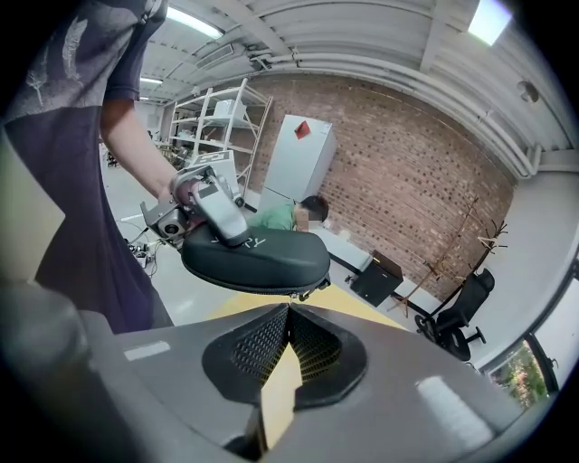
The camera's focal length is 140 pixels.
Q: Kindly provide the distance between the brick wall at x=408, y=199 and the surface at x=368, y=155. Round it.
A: Approximately 2 feet.
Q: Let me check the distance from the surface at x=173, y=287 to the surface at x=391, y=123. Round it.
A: My estimate is 9 feet.
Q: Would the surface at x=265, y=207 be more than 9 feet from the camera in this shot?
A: no
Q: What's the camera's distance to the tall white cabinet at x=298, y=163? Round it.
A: It's roughly 4 feet from the lens.
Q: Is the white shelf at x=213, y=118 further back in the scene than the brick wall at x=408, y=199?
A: yes
